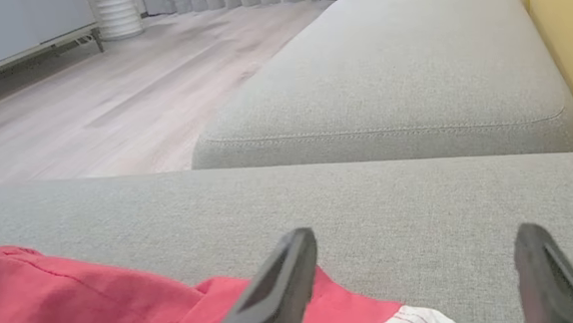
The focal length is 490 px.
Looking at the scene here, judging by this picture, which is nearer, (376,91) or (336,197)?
(336,197)

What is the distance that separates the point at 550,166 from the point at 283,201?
0.237 metres

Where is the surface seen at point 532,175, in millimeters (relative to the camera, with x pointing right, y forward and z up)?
(208, 389, -10)

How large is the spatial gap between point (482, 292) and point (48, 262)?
0.768ft

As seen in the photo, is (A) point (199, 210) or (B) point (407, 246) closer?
(B) point (407, 246)

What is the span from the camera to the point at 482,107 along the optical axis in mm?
619

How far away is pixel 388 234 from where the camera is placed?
0.349 metres

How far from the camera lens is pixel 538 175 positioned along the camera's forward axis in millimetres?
387

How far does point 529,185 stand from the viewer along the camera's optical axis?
0.371 metres

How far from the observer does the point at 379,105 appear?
0.678 m

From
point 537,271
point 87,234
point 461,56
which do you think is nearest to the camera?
point 537,271

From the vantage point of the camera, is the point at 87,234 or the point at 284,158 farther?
the point at 284,158

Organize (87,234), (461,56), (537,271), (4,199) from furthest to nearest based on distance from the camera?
(461,56)
(4,199)
(87,234)
(537,271)

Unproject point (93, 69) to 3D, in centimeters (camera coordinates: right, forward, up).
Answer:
(-99.2, 296.1, 47.6)

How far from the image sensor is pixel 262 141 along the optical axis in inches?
27.98

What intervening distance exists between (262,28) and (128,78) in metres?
0.942

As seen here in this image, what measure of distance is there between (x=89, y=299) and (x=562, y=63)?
789mm

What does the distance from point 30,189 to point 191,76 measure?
1887mm

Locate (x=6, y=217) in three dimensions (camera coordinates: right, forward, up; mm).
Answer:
(-268, 552, -57)

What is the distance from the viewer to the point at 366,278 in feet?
1.019

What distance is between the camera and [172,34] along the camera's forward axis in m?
3.486

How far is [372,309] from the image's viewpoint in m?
0.233

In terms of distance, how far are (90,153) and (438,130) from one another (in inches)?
55.99
